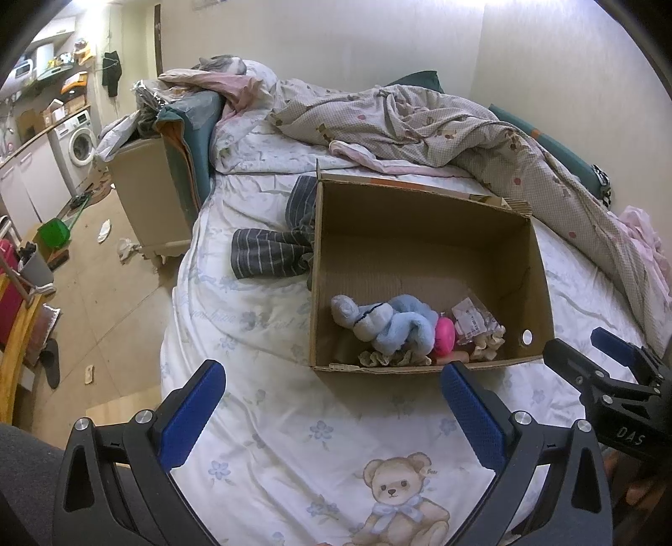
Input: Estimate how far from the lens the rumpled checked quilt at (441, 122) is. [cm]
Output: 62.2 centimeters
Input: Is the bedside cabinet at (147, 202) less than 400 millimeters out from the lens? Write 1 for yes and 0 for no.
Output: 0
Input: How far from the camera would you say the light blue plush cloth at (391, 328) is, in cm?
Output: 23.8 centimeters
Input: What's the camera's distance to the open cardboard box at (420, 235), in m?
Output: 0.341 meters
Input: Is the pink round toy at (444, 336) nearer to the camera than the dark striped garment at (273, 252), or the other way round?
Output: The pink round toy
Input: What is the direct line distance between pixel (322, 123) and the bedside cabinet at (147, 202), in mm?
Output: 635 millimeters
